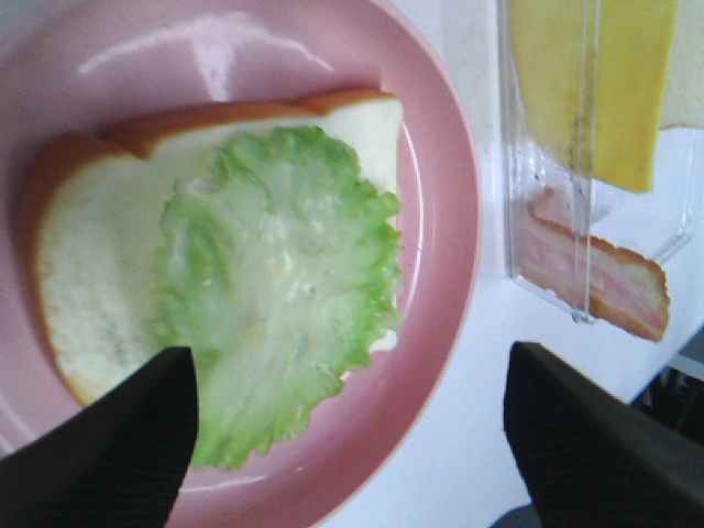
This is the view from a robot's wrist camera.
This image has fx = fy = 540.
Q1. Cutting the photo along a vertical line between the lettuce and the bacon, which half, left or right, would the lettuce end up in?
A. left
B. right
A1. A

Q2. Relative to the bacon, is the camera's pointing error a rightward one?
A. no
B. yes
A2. A

